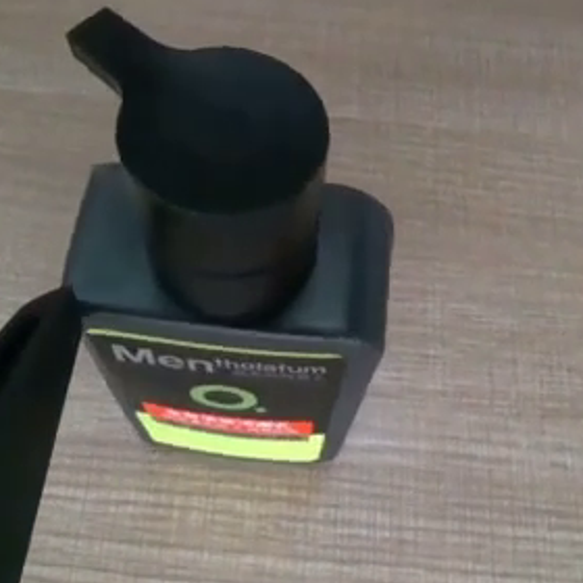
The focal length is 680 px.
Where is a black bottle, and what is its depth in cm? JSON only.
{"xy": [227, 275], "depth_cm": 10.4}
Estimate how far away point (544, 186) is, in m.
0.250
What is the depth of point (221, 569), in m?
0.194
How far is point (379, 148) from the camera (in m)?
0.247
